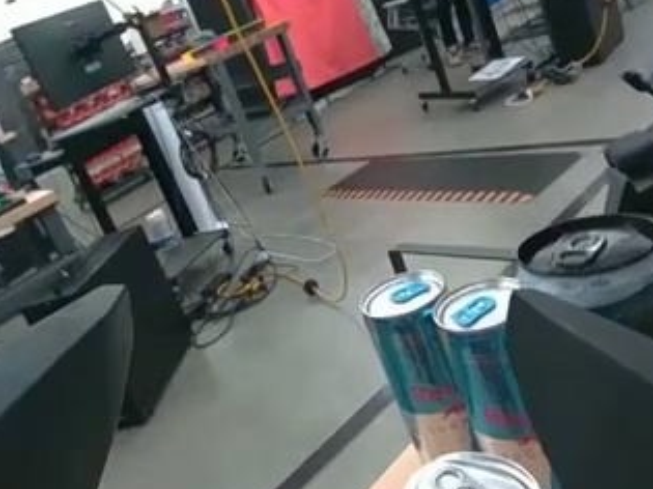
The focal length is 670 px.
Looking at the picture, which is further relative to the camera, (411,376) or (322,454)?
(322,454)

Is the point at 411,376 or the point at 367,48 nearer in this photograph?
the point at 411,376

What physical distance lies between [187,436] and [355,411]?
59.1cm

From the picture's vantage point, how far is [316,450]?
6.407ft

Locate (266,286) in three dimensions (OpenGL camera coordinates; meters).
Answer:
(-0.280, -0.190, -3.063)

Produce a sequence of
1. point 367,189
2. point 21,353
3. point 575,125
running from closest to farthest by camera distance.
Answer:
point 21,353 < point 575,125 < point 367,189

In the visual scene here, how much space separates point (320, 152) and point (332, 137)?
0.321 m

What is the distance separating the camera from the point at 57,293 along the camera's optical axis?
2259 millimetres

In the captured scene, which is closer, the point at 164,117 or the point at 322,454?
the point at 322,454

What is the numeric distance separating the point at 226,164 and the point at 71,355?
5.124 meters

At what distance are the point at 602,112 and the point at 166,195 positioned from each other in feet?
7.432

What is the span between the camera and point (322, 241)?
10.811 ft

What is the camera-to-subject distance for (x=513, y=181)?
3.117 m

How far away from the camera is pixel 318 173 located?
427.0 centimetres

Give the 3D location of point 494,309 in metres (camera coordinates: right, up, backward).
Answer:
(0.085, -0.033, -0.358)

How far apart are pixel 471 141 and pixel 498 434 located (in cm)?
350.1

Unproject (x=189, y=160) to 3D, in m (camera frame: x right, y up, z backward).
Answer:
(-0.743, 0.454, -3.556)

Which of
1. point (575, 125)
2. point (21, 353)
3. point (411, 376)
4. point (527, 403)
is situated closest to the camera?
point (21, 353)

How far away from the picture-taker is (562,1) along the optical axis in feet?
13.565

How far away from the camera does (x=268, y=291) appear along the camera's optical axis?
3.005 meters

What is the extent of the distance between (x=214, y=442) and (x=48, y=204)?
3.904 ft

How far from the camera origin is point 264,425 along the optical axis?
2132 millimetres

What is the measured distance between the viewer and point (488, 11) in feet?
14.305
